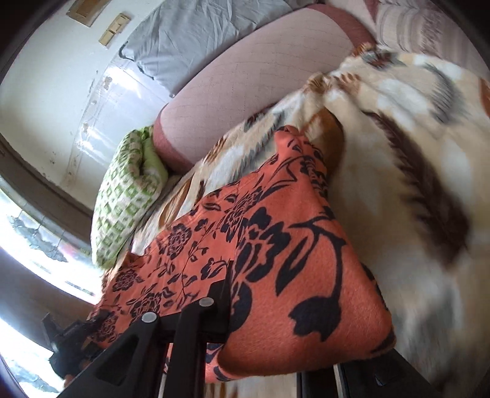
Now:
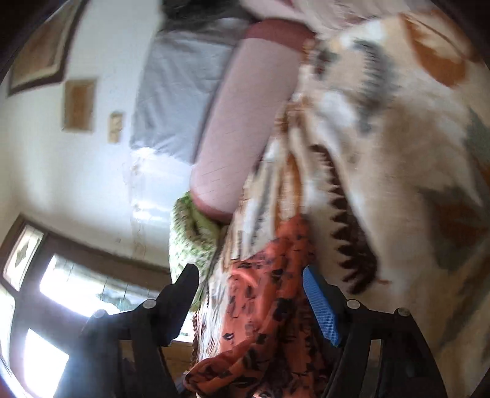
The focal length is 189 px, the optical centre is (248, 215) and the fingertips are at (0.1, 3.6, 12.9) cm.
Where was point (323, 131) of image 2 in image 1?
[385, 103]
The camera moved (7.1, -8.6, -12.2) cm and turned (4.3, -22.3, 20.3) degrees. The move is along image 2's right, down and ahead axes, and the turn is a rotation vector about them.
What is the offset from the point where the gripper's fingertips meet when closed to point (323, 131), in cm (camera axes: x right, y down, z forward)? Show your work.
Same point in image 1: (385, 103)
Lens distortion: too large to triangulate
Depth: about 22.0 cm
Right of the camera: about 10.0 cm
Down from the camera: about -11.3 cm
From the fingertips = (right, down, depth) - fingertips = (10.0, -11.3, 22.0) - (0.1, 3.6, 12.9) = (9.9, -14.9, 9.1) cm
Would closing now pinch that exact spot? no
